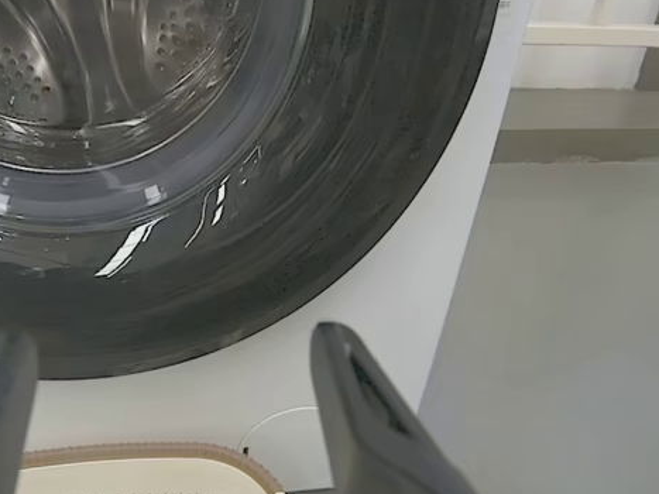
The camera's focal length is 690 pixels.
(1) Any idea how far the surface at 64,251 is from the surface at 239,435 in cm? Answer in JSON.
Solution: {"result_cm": 23.6}
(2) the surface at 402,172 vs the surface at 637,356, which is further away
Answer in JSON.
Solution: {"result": "surface at 637,356"}
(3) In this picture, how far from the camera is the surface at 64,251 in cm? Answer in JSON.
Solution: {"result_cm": 41.9}
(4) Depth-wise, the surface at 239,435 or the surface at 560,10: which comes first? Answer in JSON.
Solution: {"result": "surface at 239,435"}
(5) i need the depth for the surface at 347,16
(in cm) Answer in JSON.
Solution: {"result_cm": 38.5}
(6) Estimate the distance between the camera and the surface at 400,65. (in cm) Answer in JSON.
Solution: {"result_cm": 39.5}
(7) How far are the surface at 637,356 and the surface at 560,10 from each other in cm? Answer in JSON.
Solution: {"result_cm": 76.1}
